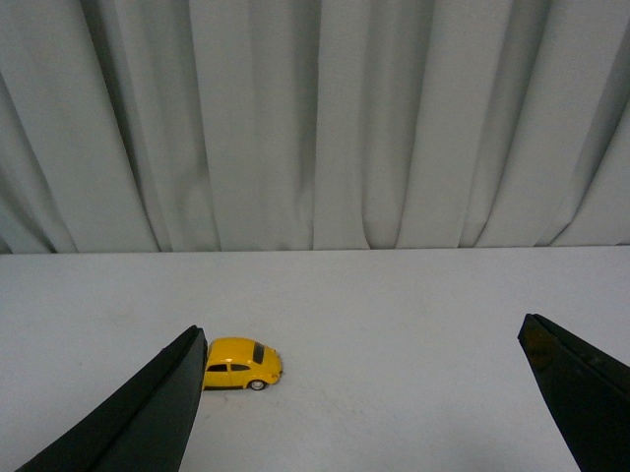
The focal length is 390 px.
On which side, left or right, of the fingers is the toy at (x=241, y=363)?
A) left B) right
A
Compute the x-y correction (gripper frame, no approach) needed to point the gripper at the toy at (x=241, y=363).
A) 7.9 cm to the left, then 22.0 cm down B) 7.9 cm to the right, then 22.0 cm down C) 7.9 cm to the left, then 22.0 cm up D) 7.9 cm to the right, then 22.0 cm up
A
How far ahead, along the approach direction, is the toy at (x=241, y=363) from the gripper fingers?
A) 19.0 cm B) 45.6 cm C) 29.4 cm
A
